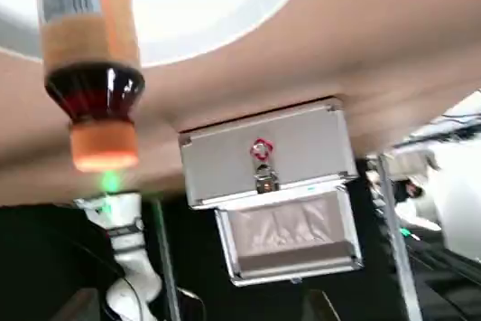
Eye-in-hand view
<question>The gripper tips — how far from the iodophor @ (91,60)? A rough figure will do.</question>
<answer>About 11cm</answer>
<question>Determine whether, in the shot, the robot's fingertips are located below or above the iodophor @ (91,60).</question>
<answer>Below</answer>
